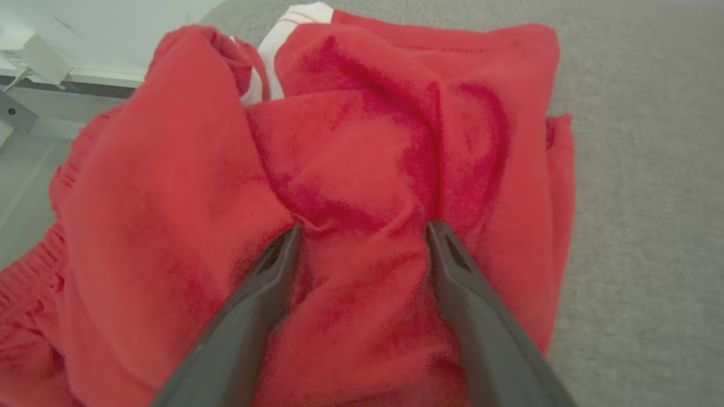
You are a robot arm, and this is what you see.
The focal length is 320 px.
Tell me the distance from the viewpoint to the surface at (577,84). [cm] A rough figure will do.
Its depth is about 17 centimetres.
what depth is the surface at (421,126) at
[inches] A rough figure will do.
It's roughly 5 inches from the lens.
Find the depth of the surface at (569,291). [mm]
About 109 millimetres.
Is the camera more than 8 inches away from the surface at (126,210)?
No
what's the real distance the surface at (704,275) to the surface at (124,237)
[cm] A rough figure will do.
It's about 20 centimetres.
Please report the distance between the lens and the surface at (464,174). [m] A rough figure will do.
Approximately 0.11 metres.
